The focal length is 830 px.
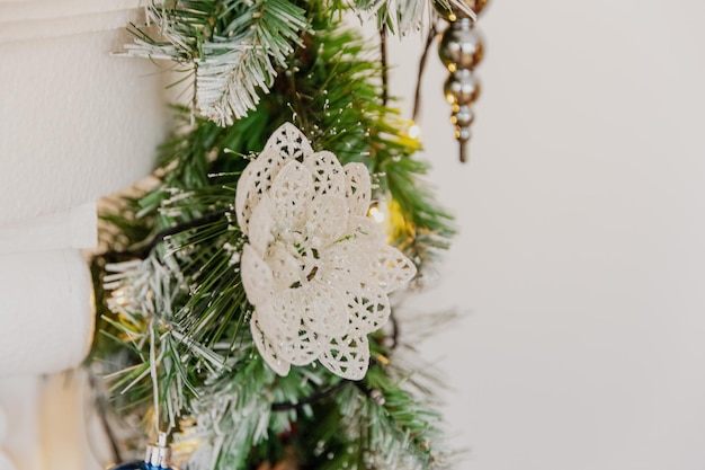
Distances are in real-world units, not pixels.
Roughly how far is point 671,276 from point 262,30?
0.56m

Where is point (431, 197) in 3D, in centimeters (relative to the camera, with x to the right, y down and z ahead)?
(6, -3, 59)

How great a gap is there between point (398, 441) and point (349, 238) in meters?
0.15

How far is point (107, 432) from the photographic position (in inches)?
24.0

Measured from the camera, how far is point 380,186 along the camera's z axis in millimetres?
534

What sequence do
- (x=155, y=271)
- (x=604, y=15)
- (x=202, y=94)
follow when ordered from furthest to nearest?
(x=604, y=15), (x=155, y=271), (x=202, y=94)

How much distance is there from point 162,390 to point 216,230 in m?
0.10

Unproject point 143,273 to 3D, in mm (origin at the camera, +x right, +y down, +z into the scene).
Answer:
(-126, 23, 500)

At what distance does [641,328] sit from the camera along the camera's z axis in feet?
2.74

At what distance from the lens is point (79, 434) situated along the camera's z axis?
0.56 metres

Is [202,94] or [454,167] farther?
[454,167]

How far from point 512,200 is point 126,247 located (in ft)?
1.41

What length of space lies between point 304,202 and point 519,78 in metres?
0.46

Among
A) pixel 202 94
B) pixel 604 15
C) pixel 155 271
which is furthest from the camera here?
pixel 604 15

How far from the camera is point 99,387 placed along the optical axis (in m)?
0.62

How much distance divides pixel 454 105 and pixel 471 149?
329mm

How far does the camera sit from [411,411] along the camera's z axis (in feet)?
1.71

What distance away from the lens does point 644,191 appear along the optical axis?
0.82 metres

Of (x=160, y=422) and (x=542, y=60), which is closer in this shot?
(x=160, y=422)

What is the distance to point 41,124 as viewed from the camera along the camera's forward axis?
424 mm

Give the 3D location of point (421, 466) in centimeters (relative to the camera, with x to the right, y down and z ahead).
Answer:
(4, 15, 52)

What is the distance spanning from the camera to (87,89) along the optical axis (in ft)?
1.44
